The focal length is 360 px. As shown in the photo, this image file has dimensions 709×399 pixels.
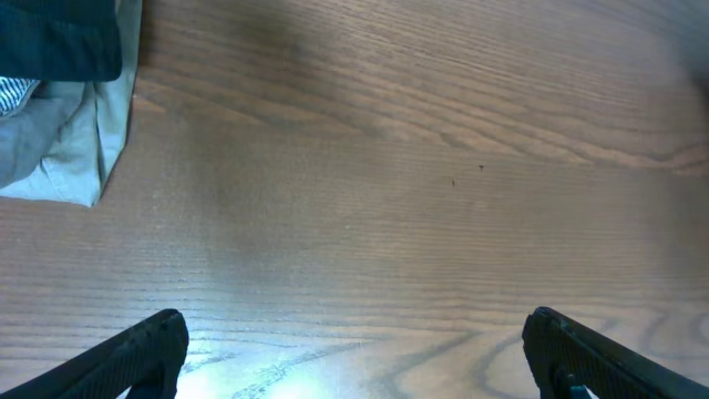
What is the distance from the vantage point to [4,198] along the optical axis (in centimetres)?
23.5

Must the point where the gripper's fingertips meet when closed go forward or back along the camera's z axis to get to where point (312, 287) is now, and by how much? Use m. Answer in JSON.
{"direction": "forward", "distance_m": 0.203}

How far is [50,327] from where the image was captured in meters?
0.237

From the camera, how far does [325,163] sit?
1.021 ft

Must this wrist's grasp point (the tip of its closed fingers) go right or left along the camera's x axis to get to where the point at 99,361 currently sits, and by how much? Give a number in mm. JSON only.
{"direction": "left", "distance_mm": 46}

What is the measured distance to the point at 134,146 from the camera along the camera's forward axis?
10.37 inches

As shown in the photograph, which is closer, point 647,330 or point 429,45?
point 429,45

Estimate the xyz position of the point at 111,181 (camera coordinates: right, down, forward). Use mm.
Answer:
(-177, -14, 256)

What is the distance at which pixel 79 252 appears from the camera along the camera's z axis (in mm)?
247

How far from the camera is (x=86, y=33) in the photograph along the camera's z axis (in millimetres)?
190

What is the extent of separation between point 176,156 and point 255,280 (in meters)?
0.113

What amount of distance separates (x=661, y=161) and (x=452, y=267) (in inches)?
13.55

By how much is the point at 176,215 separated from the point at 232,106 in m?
0.096

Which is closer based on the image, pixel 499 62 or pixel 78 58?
pixel 78 58

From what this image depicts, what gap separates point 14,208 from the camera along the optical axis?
0.777 ft

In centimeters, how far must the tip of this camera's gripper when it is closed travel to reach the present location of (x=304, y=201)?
21.4

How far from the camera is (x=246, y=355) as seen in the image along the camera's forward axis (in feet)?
0.907

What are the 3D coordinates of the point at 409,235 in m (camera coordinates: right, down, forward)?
(0.048, 0.032, 0.331)

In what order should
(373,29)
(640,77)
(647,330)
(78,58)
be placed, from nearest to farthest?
1. (78,58)
2. (373,29)
3. (647,330)
4. (640,77)

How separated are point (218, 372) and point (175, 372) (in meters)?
0.206

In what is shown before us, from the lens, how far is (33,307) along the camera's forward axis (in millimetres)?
235

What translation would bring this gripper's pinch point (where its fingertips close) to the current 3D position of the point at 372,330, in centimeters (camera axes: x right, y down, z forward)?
(1.5, 7.9, 21.6)

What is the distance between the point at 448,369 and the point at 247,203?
0.235 metres

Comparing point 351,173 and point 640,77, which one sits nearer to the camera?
point 351,173

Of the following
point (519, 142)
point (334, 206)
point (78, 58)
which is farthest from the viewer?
point (519, 142)

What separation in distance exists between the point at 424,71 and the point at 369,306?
0.229m

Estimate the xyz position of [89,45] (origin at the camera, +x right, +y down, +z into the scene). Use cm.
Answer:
(-14.4, -8.3, 19.2)
